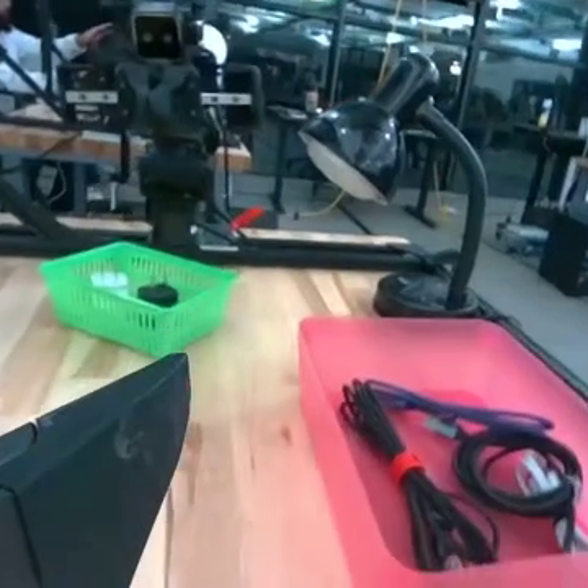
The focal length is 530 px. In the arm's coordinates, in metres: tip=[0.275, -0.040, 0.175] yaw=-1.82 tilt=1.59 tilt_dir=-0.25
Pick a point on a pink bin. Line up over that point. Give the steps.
Pink bin: at (454, 360)
Spot straight below the gripper: below the image
Error right in the image ≈ 0.104 m
Error up in the image ≈ 0.346 m
Image right, in the arm's axes = (cos(yaw), sin(yaw)) = (cos(-1.82), sin(-1.82)) = (-0.247, -0.969)
Image up, in the arm's axes = (-sin(yaw), cos(yaw)) = (0.969, -0.247)
Move = error right · image right + error up · image up = 0.104 · (-0.247, -0.969) + 0.346 · (0.969, -0.247) = (0.310, -0.186) m
Goal = tip + move = (0.275, -0.040) + (0.310, -0.186) = (0.585, -0.226) m
Length of the move = √(0.310² + (-0.186)²) = 0.362 m
Lined up already (within 0.02 m)? 0.362 ≥ 0.02, so no
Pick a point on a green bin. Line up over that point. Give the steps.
Green bin: at (105, 311)
Spot straight below the gripper: below the image
Error right in the image ≈ -0.220 m
Error up in the image ≈ 0.356 m
Image right, in the arm's axes = (cos(yaw), sin(yaw)) = (cos(-1.82), sin(-1.82)) = (-0.247, -0.969)
Image up, in the arm's axes = (-sin(yaw), cos(yaw)) = (0.969, -0.247)
Move = error right · image right + error up · image up = -0.220 · (-0.247, -0.969) + 0.356 · (0.969, -0.247) = (0.399, 0.125) m
Goal = tip + move = (0.275, -0.040) + (0.399, 0.125) = (0.674, 0.085) m
Length of the move = √(0.399² + 0.125²) = 0.418 m
Lined up already (within 0.02 m)? 0.418 ≥ 0.02, so no
